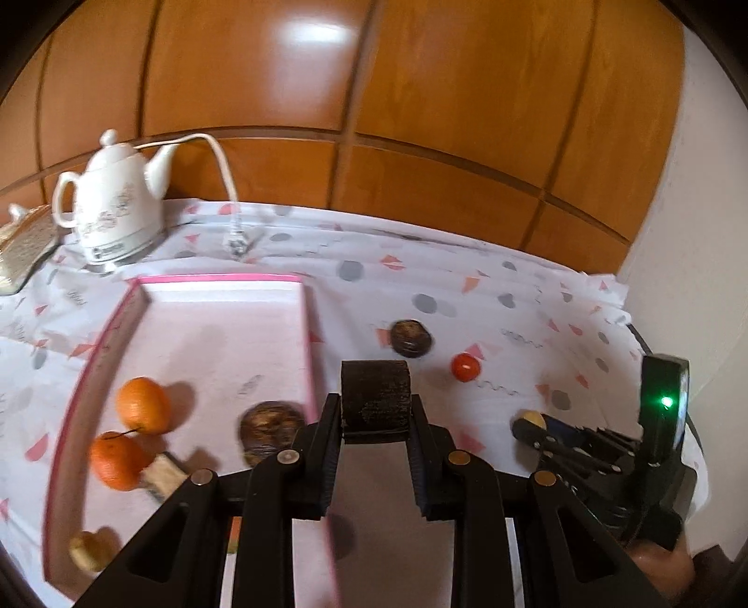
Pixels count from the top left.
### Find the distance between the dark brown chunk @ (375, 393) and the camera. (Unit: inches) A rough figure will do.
Its depth is about 4 in.

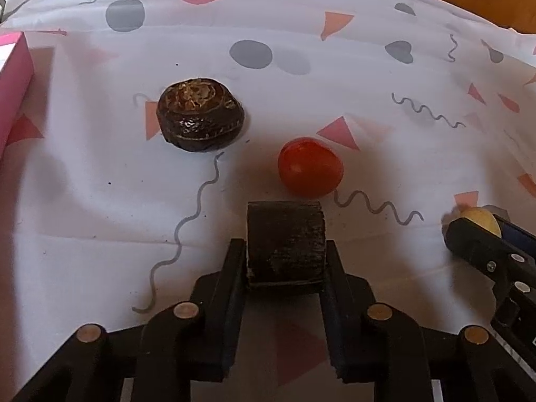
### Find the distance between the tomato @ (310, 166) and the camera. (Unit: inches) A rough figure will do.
Its depth is about 6 in.

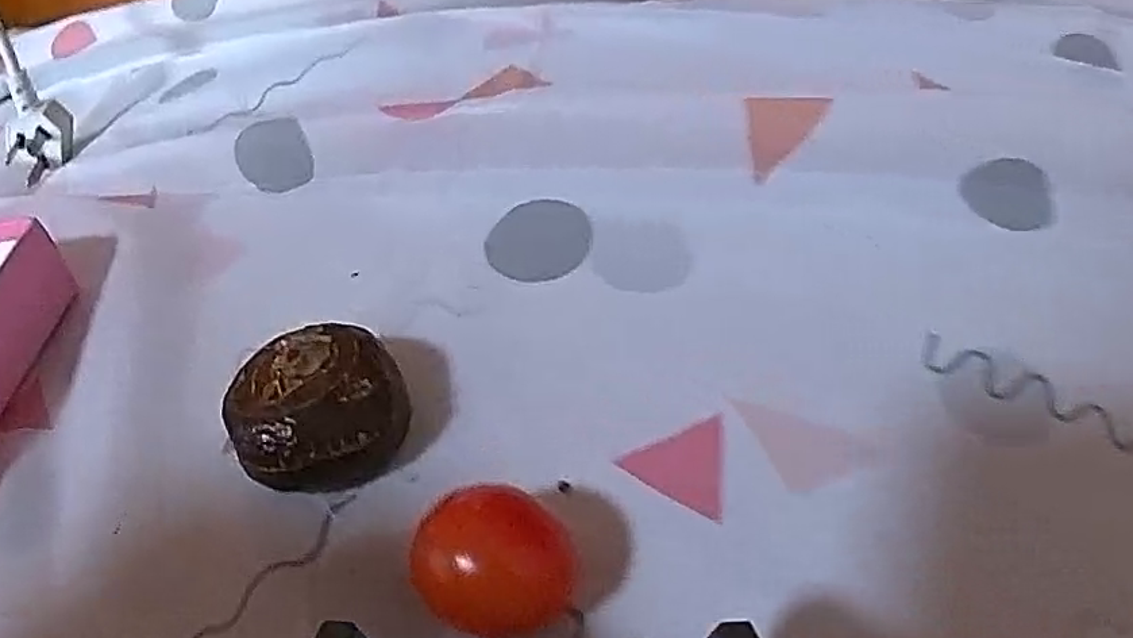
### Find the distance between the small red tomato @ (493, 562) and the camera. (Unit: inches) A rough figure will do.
Its depth is about 6 in.

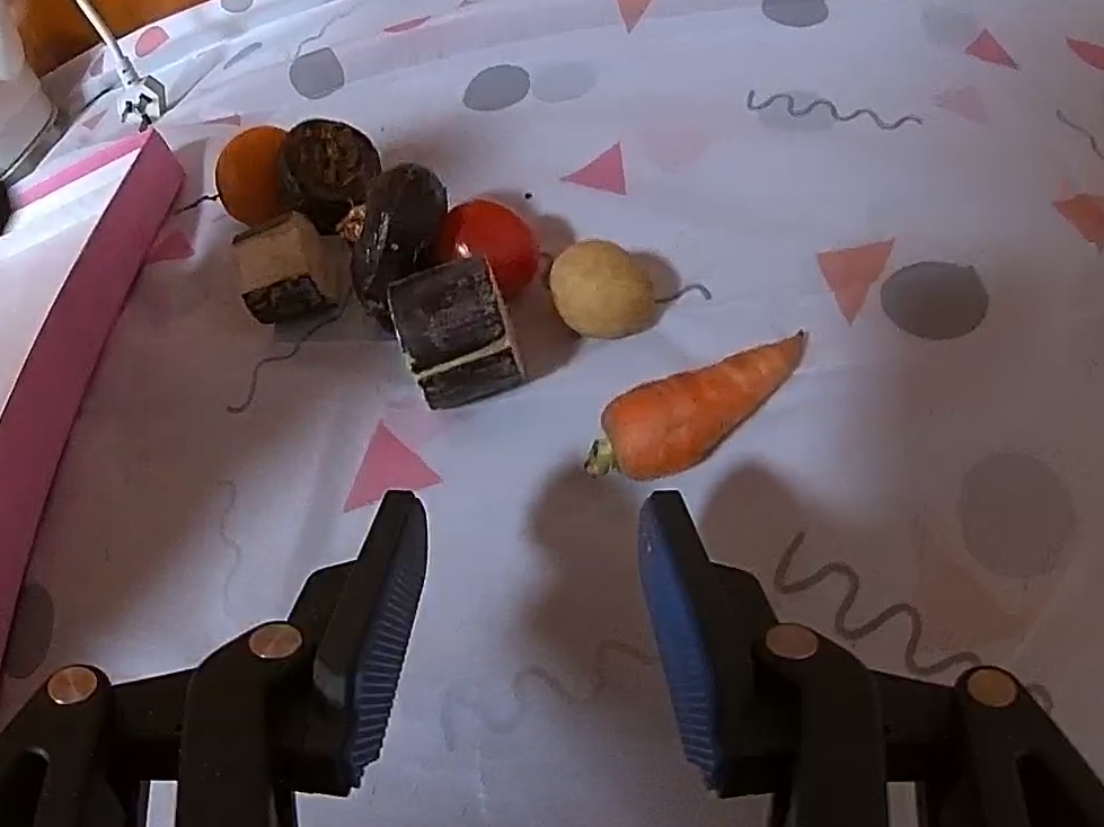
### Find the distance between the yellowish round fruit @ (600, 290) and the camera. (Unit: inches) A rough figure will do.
Its depth is about 7 in.

